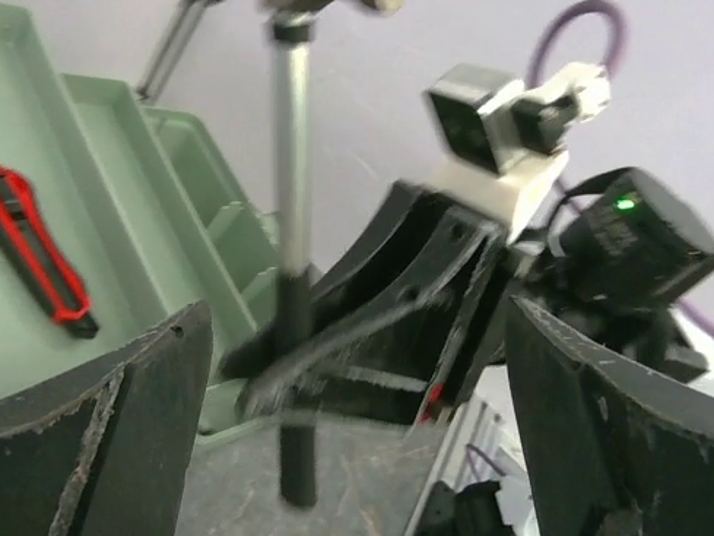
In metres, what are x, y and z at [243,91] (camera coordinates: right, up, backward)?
(-0.181, 0.281, -0.899)

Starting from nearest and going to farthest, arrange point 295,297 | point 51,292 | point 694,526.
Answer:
point 694,526 < point 295,297 < point 51,292

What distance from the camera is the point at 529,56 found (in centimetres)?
71.8

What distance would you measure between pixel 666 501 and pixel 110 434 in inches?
3.14

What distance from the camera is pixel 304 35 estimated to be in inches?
7.24

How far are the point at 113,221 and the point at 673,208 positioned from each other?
38.3 cm

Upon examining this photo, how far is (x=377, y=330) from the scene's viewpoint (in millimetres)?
241

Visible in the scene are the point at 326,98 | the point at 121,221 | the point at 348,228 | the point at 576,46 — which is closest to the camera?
the point at 121,221

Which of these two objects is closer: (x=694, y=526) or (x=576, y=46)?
(x=694, y=526)

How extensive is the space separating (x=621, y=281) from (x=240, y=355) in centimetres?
18.7

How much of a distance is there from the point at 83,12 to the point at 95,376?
0.765 meters

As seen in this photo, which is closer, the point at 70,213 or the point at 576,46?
the point at 70,213

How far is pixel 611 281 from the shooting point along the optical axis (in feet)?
0.933

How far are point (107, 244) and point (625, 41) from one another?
2.035 ft

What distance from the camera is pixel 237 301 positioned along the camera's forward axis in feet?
1.795

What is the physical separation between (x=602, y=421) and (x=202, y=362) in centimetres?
9.2

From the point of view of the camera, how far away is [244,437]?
2.159 ft

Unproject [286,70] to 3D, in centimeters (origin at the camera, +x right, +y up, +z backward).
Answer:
(-2.4, 6.6, -18.9)

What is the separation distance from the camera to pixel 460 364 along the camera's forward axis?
0.856 ft

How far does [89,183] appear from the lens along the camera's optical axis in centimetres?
46.0

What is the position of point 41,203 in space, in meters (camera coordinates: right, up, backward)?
(-0.245, 0.050, -0.442)

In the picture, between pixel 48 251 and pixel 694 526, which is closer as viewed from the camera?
pixel 694 526

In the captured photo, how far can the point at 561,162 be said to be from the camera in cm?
26.3
